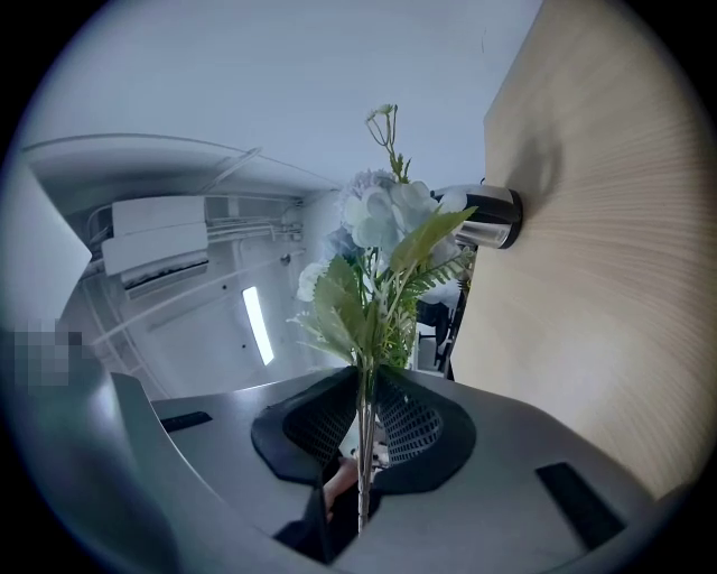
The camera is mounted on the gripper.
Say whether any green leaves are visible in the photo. Yes, there are.
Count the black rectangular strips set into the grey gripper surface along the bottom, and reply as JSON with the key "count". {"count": 2}
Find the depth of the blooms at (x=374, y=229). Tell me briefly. In camera coordinates, the blooms at (x=374, y=229) has a depth of 10.1 centimetres.
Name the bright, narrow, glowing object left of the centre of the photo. A ceiling light
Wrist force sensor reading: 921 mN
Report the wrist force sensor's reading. The wrist force sensor reads 921 mN.
